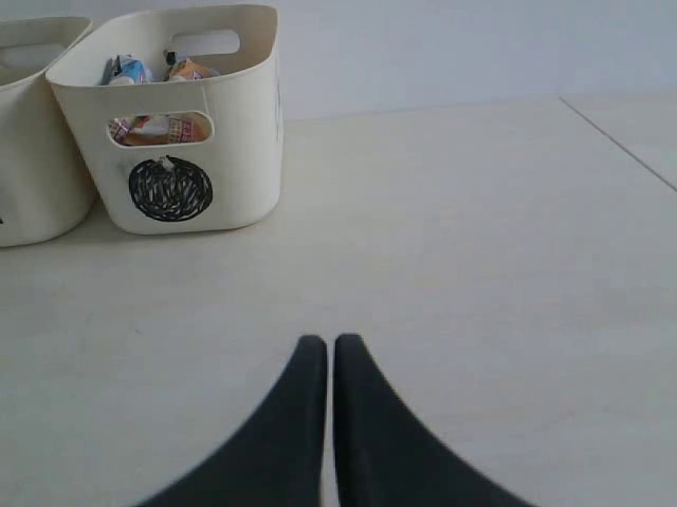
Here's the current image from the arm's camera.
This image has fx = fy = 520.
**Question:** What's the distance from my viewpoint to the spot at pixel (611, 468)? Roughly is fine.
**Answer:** Maybe 0.27 m.

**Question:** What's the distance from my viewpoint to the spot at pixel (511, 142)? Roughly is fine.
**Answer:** Maybe 0.59 m.

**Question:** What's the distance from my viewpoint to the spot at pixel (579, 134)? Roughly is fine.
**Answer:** Maybe 0.59 m.

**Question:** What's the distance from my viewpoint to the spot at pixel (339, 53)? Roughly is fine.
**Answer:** Maybe 0.63 m.

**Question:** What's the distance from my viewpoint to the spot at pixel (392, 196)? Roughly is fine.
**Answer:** Maybe 0.51 m.

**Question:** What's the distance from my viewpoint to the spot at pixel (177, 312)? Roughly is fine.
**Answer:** Maybe 0.39 m.

